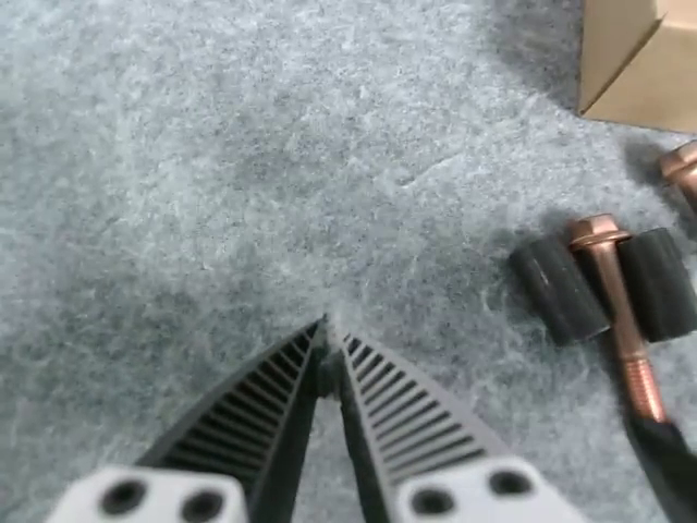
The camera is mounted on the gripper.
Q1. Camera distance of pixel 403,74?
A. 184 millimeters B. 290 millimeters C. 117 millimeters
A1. A. 184 millimeters

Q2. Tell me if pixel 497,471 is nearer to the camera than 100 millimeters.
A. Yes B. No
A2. A. Yes

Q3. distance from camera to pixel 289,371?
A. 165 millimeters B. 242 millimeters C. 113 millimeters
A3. C. 113 millimeters

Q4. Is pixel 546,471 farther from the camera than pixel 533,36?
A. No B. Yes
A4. A. No

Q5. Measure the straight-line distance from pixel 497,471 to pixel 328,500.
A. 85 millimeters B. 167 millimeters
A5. A. 85 millimeters

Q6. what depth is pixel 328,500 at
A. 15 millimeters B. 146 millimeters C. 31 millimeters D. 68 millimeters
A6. B. 146 millimeters

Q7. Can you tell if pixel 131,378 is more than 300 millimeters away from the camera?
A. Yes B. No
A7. B. No

